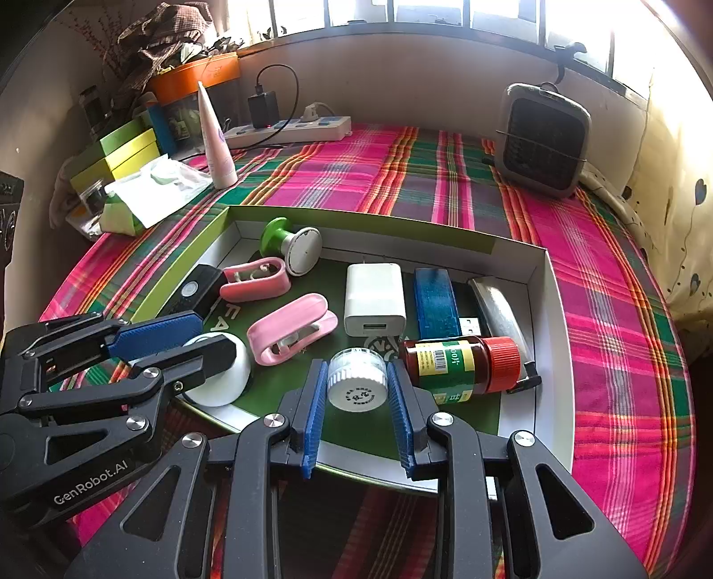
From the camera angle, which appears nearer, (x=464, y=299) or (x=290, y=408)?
(x=290, y=408)

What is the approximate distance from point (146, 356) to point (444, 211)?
0.255 meters

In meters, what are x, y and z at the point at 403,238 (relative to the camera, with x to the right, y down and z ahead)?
(0.032, -0.040, 0.176)

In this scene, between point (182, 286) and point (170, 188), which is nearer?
point (182, 286)

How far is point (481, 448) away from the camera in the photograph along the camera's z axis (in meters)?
0.063

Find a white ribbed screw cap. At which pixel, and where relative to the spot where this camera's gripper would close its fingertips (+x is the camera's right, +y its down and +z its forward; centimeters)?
(357, 379), offset (0.0, -0.5, -2.5)

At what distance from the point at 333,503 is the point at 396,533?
33 millimetres

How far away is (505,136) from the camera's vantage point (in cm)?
24.6

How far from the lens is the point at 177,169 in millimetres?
297

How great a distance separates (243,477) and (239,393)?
8.5 centimetres

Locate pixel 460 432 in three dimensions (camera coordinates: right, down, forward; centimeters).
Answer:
(3.2, 4.0, 7.0)

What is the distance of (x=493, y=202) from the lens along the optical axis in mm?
248

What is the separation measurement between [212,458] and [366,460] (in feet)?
0.242

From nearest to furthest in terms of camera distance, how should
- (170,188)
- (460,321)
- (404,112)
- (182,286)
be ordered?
(460,321), (182,286), (170,188), (404,112)

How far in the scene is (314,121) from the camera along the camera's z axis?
39.2cm

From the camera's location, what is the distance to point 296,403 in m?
0.088

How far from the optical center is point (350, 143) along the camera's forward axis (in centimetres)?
36.5

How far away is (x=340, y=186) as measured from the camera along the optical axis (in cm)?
27.2
